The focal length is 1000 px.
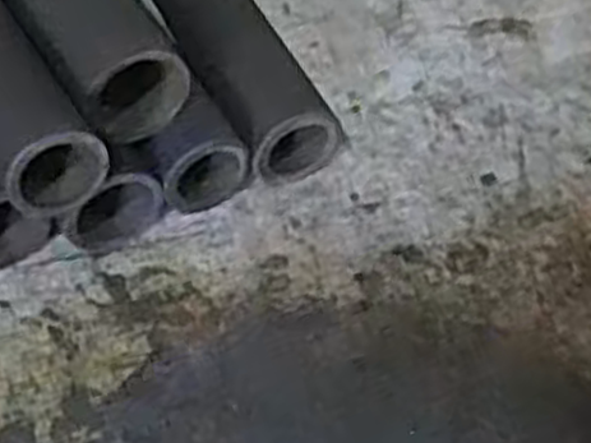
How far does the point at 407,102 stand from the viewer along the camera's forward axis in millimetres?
608

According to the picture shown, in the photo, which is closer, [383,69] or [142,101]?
[142,101]

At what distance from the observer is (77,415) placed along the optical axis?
0.46m

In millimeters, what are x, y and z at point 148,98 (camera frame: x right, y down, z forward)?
(-75, -62, 513)

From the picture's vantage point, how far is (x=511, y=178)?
0.57 metres

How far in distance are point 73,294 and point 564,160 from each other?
0.29 metres

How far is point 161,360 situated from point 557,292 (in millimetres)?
206

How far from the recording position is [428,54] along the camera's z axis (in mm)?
632

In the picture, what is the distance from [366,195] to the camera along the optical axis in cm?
56.0

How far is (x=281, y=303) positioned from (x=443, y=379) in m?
0.09

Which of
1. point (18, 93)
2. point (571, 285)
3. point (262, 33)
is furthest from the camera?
point (262, 33)

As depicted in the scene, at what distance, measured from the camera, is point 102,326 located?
0.49 metres

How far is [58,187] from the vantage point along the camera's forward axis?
1.546ft

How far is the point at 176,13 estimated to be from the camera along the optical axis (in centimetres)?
59.1

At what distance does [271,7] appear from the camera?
0.65 metres

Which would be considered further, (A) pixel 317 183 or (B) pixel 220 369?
(A) pixel 317 183

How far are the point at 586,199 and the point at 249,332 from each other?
20.6 centimetres

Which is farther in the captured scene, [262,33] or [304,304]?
[262,33]

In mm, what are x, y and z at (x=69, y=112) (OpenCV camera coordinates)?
(-106, -51, 469)

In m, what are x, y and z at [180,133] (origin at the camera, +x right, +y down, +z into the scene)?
(-0.059, -0.045, 0.512)

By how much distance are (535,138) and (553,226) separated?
0.07 metres

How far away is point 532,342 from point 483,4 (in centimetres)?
25.2

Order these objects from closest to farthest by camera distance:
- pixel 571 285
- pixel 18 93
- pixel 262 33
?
pixel 18 93, pixel 571 285, pixel 262 33
